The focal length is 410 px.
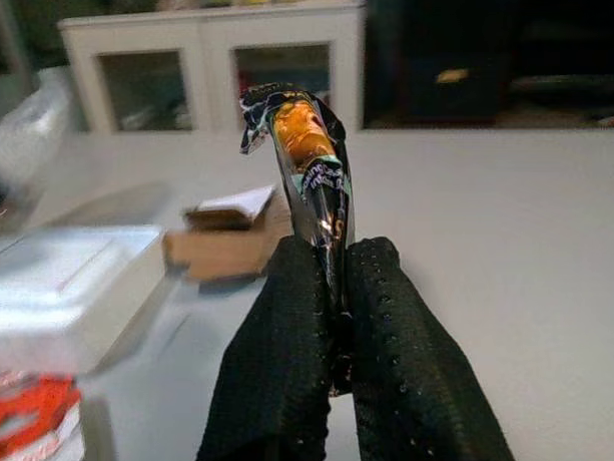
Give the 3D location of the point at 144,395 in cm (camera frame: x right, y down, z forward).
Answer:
(-8.2, 8.4, 20.7)

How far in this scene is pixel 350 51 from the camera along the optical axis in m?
0.910

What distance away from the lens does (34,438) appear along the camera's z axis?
0.183 meters

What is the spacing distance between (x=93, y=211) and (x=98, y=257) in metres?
0.196

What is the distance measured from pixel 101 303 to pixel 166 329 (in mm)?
41

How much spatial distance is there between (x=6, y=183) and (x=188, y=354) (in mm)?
178

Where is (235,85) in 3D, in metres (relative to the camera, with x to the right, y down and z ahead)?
(-0.174, -0.354, 0.984)

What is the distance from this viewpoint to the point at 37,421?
19.1 cm

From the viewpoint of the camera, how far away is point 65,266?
255mm

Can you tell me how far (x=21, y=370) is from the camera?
225 millimetres

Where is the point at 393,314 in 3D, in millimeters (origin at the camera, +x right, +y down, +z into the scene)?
(14, 14, 67)

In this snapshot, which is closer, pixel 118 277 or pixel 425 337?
pixel 425 337

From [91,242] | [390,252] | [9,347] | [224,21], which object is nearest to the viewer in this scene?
[390,252]

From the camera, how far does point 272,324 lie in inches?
2.63

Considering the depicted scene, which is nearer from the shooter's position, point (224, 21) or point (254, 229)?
point (254, 229)

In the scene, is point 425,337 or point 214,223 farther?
point 214,223

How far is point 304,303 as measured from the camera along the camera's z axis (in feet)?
0.231

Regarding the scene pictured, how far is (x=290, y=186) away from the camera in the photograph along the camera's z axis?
0.338 feet

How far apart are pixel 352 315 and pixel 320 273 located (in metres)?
0.010

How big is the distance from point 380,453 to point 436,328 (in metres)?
0.021

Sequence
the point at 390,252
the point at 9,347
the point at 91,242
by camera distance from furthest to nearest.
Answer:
the point at 91,242
the point at 9,347
the point at 390,252

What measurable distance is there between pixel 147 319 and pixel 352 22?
82.7 centimetres

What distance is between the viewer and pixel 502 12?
2.861 feet
